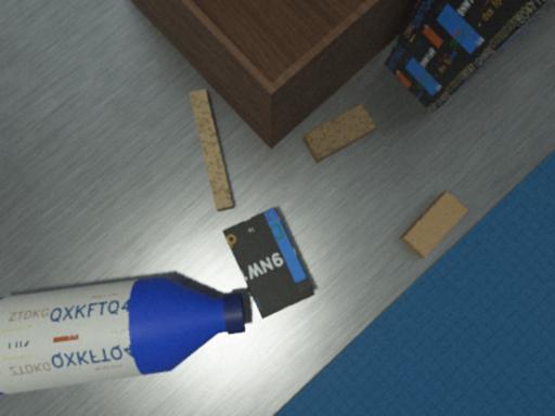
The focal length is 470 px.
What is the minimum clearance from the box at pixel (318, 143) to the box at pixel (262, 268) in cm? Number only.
6
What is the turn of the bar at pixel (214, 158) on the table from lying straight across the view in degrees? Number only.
76
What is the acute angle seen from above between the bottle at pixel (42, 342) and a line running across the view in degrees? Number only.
7
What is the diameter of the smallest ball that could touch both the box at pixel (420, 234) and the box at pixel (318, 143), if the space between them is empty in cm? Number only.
8
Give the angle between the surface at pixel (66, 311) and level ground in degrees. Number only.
33
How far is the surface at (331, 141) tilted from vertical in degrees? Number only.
90
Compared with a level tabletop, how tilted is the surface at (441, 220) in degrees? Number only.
0
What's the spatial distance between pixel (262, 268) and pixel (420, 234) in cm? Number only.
13
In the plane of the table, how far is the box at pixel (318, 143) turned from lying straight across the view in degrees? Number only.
30
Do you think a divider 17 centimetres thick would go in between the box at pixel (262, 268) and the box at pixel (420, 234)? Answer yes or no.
no
